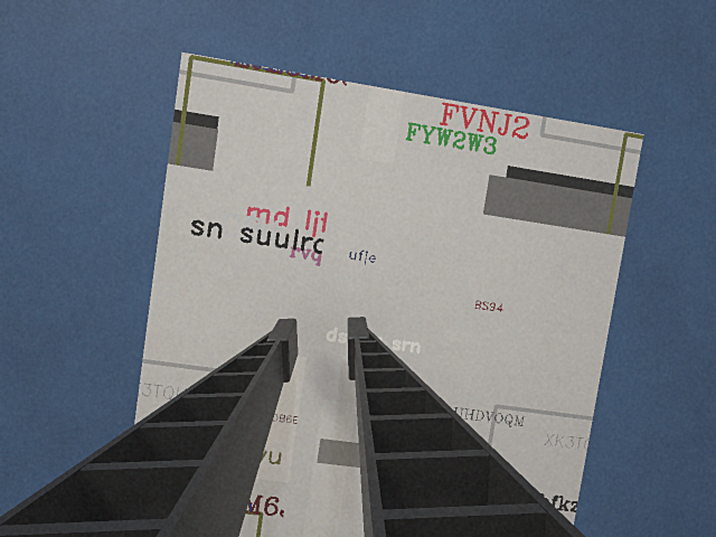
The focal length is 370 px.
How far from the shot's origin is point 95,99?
158 mm

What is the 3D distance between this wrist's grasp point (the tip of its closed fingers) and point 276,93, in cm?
10.7

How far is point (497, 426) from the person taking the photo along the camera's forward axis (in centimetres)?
17.4

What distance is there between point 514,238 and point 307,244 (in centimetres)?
9.5

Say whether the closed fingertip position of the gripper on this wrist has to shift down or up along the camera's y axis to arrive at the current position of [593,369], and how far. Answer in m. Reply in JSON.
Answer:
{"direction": "down", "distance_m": 0.019}

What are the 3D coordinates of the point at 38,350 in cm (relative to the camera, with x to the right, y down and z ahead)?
(-13.9, 3.6, 16.2)

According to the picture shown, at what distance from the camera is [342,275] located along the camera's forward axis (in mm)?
167

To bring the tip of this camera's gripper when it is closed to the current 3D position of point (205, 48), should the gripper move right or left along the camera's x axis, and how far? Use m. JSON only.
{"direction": "left", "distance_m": 0.051}

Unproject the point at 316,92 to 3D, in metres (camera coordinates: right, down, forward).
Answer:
(-0.018, -0.077, 0.162)

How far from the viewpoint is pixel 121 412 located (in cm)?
16.5

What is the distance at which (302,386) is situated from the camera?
0.17 metres

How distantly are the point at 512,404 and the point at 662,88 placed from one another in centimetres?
16.2

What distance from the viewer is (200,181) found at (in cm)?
16.2

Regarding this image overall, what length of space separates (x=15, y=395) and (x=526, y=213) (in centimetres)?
24.1

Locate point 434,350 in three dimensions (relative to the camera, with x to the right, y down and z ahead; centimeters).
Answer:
(3.5, 3.8, 17.1)

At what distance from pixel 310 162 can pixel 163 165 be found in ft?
0.21

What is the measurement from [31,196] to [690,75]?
299 millimetres

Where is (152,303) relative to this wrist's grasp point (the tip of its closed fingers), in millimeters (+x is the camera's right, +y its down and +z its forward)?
(-75, -13, 7)

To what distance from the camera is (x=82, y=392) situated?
164 millimetres

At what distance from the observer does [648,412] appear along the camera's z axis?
0.585 feet

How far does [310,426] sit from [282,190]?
10.8 cm

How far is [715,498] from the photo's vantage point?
0.18 m
